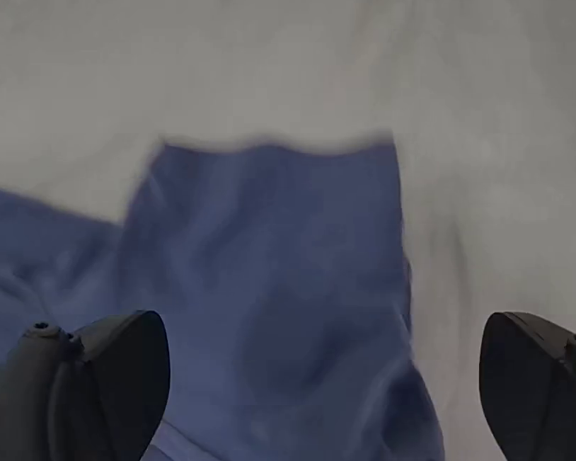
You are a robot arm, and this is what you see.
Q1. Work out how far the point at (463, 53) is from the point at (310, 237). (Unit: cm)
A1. 20.4

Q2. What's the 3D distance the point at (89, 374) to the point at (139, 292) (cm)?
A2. 16.3

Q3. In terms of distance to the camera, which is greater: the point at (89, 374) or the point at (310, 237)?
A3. point at (310, 237)

